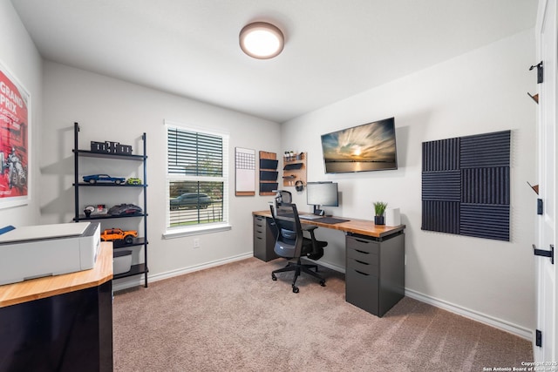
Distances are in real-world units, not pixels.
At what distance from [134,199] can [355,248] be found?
270 centimetres

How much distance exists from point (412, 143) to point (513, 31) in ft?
3.67

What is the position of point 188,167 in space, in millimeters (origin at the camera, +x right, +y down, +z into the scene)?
(-1370, -278, 3223)

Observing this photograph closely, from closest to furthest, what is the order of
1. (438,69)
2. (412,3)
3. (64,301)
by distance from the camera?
(64,301), (412,3), (438,69)

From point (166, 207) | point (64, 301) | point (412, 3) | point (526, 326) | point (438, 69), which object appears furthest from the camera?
point (166, 207)

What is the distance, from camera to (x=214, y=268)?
10.7 feet

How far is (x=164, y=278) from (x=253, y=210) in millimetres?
1677

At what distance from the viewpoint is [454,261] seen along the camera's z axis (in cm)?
213

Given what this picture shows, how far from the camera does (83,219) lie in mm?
2254

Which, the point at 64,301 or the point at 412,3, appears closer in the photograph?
the point at 64,301

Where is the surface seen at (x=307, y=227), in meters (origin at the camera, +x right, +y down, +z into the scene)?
(0.37, 0.55, 2.80)

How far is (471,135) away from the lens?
6.62 feet

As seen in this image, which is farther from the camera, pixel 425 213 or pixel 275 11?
pixel 425 213

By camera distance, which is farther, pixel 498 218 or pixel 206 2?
pixel 498 218

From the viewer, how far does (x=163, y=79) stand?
8.44ft

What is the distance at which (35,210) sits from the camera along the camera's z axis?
198cm

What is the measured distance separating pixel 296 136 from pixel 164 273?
300 cm

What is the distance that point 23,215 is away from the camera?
67.8 inches

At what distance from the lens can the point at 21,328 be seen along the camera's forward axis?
897mm

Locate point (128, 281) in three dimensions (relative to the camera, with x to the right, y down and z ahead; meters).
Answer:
(-1.85, 1.18, 2.62)

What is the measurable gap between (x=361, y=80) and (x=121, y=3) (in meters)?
2.39

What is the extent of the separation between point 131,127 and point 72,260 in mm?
2105

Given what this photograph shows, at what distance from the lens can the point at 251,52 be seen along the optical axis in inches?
75.2
